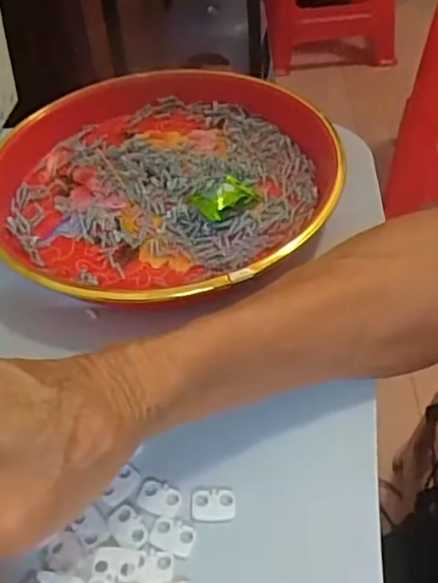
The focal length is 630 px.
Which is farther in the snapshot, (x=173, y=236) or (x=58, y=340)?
(x=173, y=236)

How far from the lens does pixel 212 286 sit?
31.2 centimetres

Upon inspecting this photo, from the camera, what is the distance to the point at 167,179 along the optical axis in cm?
40.5

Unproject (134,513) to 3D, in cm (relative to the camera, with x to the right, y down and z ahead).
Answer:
(-3.5, 9.1, 26.1)

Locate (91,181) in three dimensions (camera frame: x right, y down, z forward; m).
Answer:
(-0.086, -0.074, 0.416)

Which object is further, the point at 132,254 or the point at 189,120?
the point at 189,120

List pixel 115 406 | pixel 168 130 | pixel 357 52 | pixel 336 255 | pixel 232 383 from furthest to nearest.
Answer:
1. pixel 357 52
2. pixel 168 130
3. pixel 336 255
4. pixel 232 383
5. pixel 115 406

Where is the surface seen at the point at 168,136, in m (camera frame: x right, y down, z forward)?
(-0.037, -0.113, 0.450)

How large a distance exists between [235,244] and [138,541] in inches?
6.72

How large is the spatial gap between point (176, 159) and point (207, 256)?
97 millimetres

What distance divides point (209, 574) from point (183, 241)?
0.18m

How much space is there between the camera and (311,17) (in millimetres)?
2114

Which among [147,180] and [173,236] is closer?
[173,236]

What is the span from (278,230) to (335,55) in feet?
7.17

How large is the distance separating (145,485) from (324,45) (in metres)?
2.26

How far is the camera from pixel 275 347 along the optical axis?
0.26 meters

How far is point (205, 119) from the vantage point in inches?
18.00

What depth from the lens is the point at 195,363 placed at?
0.24 m

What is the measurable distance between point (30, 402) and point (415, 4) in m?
2.82

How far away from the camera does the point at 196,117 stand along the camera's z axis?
18.17 inches

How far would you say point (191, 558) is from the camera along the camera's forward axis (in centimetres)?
25.0

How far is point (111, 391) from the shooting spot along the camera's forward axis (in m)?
0.22

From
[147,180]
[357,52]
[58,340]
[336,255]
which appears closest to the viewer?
[336,255]
